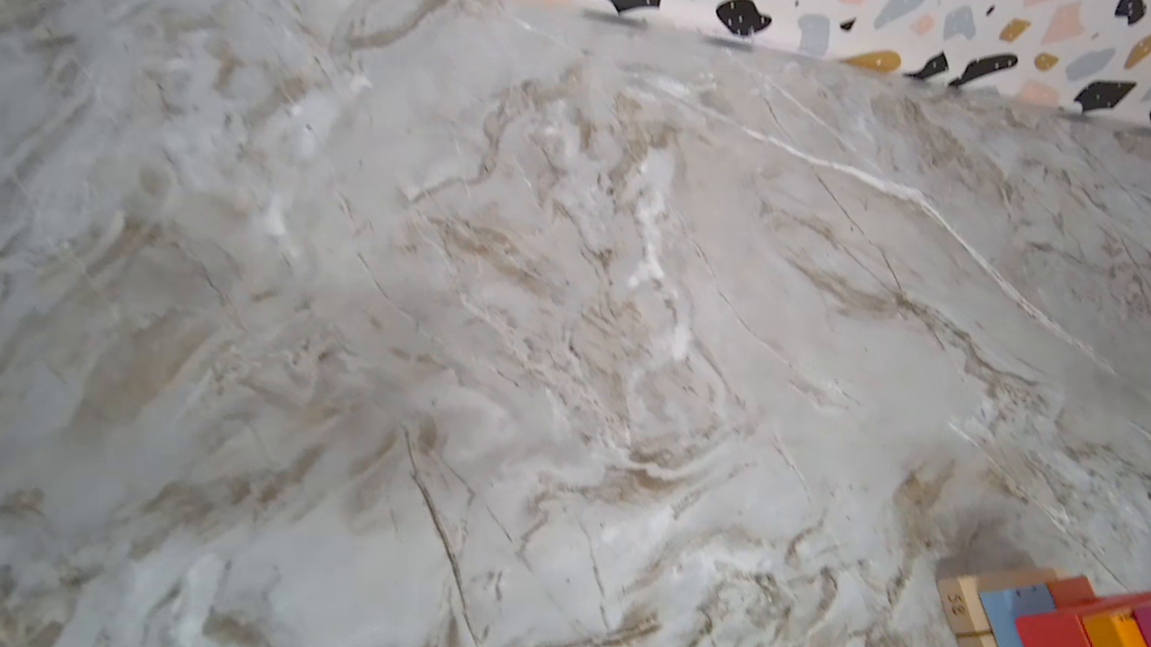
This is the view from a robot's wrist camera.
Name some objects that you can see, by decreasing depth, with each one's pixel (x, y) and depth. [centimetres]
wooden block: [960, 595]; 31.3 cm
wooden block: [1065, 592]; 31.0 cm

